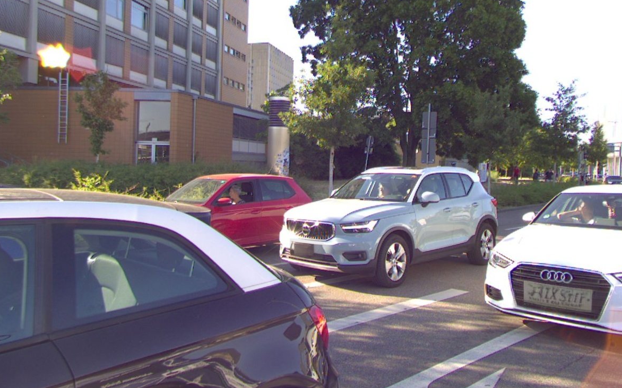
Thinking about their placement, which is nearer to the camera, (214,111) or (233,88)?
(214,111)

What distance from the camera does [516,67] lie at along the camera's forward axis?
33.9 metres

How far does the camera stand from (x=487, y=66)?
3202 cm

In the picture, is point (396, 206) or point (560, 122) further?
point (560, 122)

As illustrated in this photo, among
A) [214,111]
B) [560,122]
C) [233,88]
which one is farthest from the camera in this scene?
[233,88]

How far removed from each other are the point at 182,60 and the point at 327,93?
3906 cm

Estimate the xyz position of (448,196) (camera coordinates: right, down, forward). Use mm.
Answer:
(2134, 33, 8361)

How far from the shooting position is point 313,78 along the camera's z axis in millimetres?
15567

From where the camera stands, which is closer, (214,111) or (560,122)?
(214,111)

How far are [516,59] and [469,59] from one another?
280cm

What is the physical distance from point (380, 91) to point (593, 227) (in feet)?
97.4

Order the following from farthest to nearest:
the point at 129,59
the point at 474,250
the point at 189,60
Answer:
the point at 189,60
the point at 129,59
the point at 474,250

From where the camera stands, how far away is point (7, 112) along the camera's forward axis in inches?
970

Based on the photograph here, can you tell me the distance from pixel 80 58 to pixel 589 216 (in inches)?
1465

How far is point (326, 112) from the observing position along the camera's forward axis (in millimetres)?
15542

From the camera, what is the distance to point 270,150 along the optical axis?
22443 millimetres

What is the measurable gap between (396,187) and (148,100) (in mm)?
22166

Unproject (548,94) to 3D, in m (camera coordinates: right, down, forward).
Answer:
(14.79, -6.02, 33.59)

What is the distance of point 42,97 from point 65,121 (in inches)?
80.2

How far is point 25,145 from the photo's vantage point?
28.2m

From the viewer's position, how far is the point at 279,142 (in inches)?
876

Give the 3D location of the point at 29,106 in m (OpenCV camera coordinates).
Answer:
(-15.49, -4.63, 28.05)

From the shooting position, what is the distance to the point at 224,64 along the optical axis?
5933cm
